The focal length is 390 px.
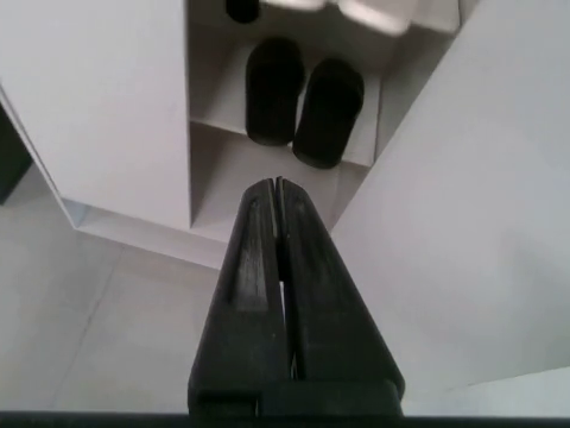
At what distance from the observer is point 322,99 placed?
58.4 cm

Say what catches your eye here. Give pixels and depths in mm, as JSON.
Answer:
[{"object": "black slippers", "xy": [328, 113], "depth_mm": 587}]

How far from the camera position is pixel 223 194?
754mm

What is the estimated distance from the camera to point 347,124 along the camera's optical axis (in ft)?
1.944

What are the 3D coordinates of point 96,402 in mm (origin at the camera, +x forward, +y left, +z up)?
(669, 341, -342)

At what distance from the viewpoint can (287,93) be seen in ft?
1.965

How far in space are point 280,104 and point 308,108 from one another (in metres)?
0.045

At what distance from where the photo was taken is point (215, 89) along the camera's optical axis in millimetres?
609

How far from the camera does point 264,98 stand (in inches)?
23.47

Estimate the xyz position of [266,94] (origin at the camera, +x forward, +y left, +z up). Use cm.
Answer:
(59.5, 3.0, 18.4)

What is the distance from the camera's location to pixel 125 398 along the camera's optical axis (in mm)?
677

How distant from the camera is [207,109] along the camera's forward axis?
594 mm
